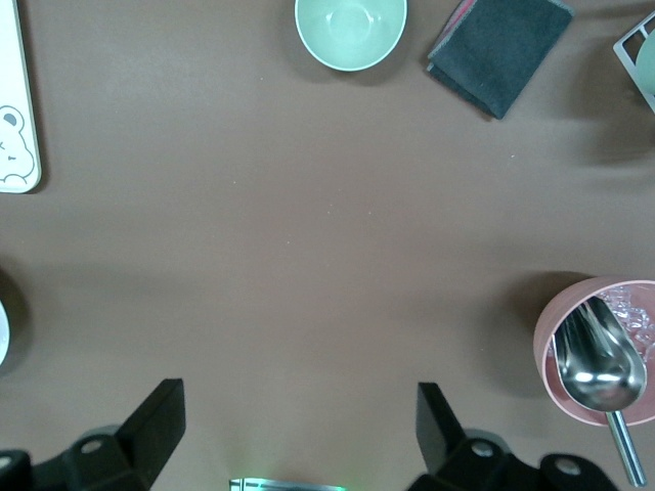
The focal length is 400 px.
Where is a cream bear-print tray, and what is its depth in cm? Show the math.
Location: (18, 148)
Edges: (20, 32), (20, 192)
Apparent size = 192 - 32 = 160 px
Actual size ≈ 20.0 cm
Distance = focal length · actual size / apparent size = 400 · 20.0 / 160 = 50.0 cm
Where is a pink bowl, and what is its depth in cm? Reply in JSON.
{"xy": [569, 302], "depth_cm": 46.2}
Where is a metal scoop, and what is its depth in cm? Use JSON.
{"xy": [601, 367], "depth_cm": 49.3}
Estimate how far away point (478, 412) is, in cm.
59.7
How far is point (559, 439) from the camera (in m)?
0.604
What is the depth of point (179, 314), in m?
0.573
